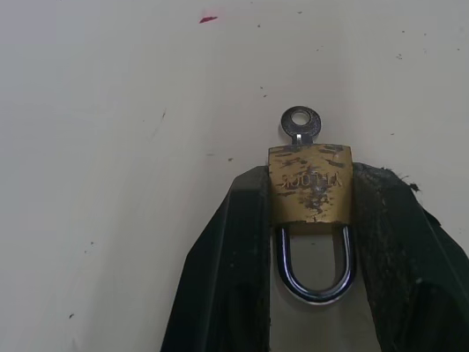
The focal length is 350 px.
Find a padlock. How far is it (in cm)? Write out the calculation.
Position in the image: (310, 174)
Opposite edges: (308, 107), (314, 303)
Apparent size = √((314 − 308)² + (303 − 107)²) = 196 px
True size ≈ 5.5 cm
Distance from the camera = focal length × true size / apparent size = 350 × 5.5 / 196 = 9.8 cm
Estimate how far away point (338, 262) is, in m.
0.092
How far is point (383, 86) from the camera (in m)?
0.122
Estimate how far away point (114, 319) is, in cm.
8.9
